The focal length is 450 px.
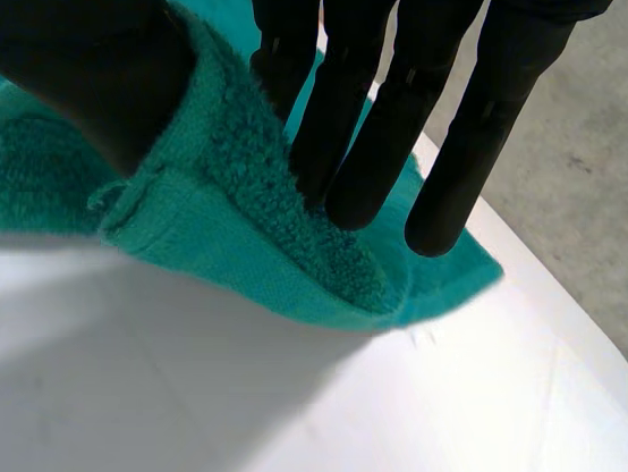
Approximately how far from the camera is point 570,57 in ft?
1.730

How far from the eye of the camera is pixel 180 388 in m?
0.144

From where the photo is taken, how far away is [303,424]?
165 millimetres

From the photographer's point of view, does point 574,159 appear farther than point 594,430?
Yes

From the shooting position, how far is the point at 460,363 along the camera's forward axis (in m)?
0.267

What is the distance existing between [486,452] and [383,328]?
80mm

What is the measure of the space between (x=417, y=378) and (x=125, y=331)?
150mm

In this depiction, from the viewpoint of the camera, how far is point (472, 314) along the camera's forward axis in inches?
12.65

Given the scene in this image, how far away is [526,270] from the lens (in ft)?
1.652

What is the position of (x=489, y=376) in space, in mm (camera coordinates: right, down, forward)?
(108, 87, 279)

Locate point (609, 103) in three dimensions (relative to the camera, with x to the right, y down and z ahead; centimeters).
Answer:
(33.4, -14.9, 51.7)

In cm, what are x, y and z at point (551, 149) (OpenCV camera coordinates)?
(28.9, -10.6, 55.5)

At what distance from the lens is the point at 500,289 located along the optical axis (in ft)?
1.302

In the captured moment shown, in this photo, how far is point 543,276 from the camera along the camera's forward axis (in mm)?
546

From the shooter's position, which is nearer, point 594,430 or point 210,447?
point 210,447

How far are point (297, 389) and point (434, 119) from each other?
20.53 inches

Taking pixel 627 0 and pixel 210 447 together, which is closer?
pixel 210 447

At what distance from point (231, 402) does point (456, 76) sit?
0.556 m

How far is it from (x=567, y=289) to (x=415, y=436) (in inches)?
18.34

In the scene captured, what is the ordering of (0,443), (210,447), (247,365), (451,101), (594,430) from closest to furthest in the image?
(0,443), (210,447), (247,365), (594,430), (451,101)

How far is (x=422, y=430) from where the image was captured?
0.676ft

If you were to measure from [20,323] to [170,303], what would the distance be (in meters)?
0.049

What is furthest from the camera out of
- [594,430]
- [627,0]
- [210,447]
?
[627,0]
